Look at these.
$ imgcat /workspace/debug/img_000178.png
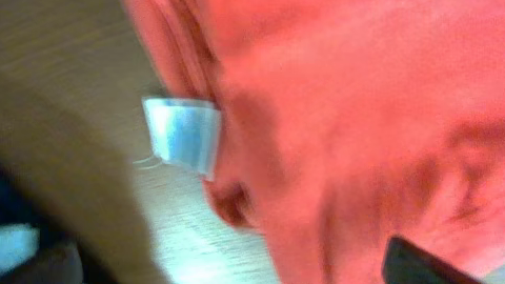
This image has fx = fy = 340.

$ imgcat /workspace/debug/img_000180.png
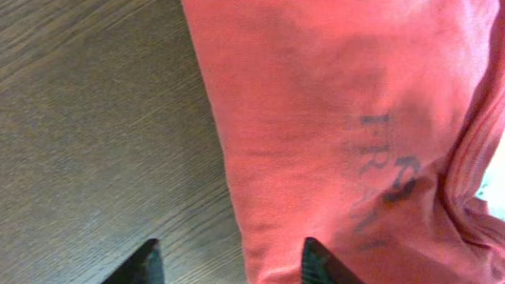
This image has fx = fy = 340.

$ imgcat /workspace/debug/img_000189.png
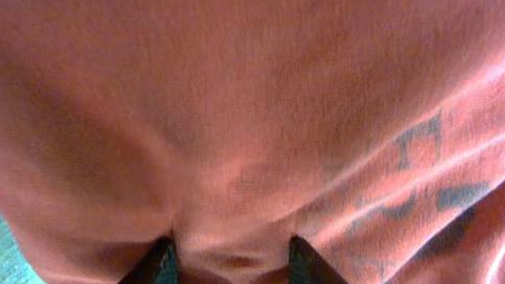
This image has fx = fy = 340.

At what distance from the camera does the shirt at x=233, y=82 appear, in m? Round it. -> Depth: 0.08 metres.
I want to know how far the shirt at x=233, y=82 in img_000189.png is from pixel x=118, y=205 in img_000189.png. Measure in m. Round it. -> About 0.04 metres apart.
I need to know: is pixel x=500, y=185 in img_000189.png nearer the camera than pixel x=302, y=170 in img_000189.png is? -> no
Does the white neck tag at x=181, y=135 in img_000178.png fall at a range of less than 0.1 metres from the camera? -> no
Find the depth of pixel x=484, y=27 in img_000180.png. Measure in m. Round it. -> 0.23 metres from the camera.
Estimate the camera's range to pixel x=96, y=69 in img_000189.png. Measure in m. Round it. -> Close to 0.07 metres.
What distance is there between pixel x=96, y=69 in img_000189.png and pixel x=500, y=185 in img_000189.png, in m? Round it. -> Straight line: 0.14 metres.
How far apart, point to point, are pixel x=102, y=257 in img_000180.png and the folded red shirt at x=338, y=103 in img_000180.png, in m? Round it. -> 0.20 metres or so.
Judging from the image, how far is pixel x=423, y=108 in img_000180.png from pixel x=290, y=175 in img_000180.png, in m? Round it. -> Straight line: 0.10 metres.
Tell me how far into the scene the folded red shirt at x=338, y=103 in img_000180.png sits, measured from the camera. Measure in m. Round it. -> Roughly 0.22 metres.
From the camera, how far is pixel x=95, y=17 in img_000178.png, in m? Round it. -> 0.15 metres.
